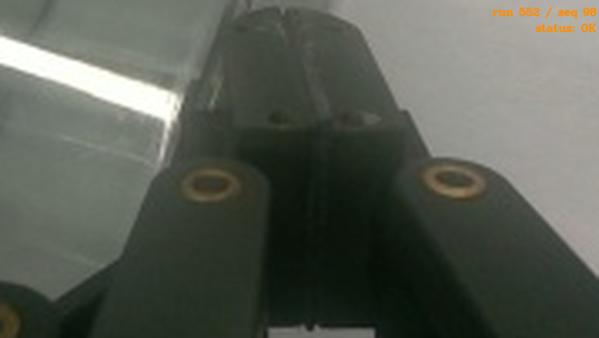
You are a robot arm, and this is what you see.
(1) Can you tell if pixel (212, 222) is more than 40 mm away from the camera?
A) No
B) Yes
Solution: B) Yes
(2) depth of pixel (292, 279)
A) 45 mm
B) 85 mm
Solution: B) 85 mm
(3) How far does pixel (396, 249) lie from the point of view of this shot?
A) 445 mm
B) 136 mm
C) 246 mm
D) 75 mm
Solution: D) 75 mm
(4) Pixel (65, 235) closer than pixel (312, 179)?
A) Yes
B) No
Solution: B) No
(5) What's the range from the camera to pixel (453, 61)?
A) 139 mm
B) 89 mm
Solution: A) 139 mm
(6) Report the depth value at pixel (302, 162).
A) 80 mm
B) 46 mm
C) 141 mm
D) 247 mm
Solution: A) 80 mm
